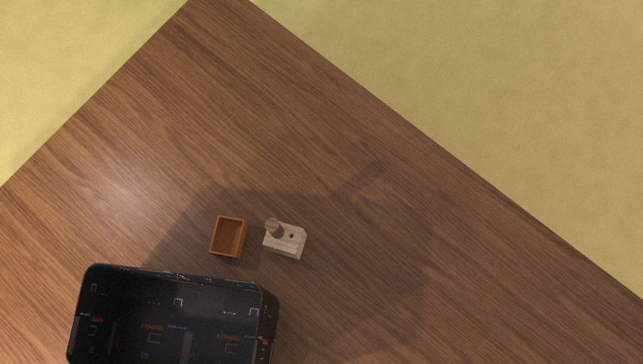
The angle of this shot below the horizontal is 73 deg.
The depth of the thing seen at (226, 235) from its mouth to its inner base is 29 mm.
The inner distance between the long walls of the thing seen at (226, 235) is 47 mm.
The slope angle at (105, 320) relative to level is 90 deg.
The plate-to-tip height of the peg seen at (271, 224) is 65 mm.
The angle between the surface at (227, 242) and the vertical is 90 deg.
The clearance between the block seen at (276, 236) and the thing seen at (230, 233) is 52 mm.
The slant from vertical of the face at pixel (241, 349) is 90 deg.
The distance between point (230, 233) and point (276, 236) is 139 mm.
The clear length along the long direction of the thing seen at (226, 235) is 68 mm.
